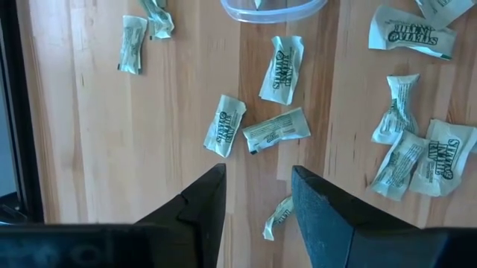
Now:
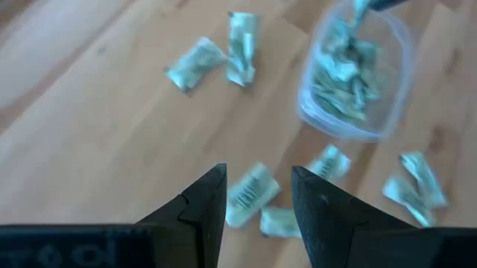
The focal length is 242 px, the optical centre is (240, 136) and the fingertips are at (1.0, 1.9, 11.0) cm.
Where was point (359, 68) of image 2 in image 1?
out of view
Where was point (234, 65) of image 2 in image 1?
[155, 21]
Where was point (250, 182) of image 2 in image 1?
[220, 116]
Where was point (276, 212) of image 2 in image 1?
[253, 130]
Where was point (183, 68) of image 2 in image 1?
[126, 56]
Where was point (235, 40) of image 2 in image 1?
out of view
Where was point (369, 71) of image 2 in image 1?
out of view
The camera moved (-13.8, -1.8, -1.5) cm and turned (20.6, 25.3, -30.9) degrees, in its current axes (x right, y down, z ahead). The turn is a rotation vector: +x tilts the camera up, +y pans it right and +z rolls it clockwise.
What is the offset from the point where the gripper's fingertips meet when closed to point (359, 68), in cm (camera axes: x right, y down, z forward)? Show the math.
Same point in image 1: out of view, so can't triangulate
Depth: about 26.7 cm
Right of the camera: about 13.3 cm
Down from the camera: about -7.5 cm
From the fingertips = (right, down, depth) - fingertips = (13.3, -7.5, 26.7) - (1.0, 1.9, 11.0) = (12.3, -9.4, 15.7) cm
Between the fingers? no
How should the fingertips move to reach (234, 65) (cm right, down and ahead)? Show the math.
Same point in image 1: (155, 21)
Lens distortion: small
Corrected for the turn = (155, 21) rotated by (-20.6, -25.3, 30.9) degrees = (96, 42)
Shift in x = 96 - 234 = -138 px
Pixels from centre = 96 - 240 = -144 px
Depth = (focal length * move right - pixels from centre * move ahead) / shift = (242 * (-13.8) - (-144) * (-1.5)) / (-138) = (-3339.6 - 216) / (-138) = -3555.6 / (-138) = 25.8 cm
Right of the camera = (x - centre x) * depth / focal length = (234 - 240) * 25.8 / 242 = -0.6 cm
Down from the camera = (y - centre y) * depth / focal length = (65 - 136) * 25.8 / 242 = -7.6 cm
From the fingertips = (right, down, depth) - fingertips = (-0.6, -7.6, 25.8) - (1.0, 1.9, 11.0) = (-1.6, -9.5, 14.8) cm
Between the fingers? no
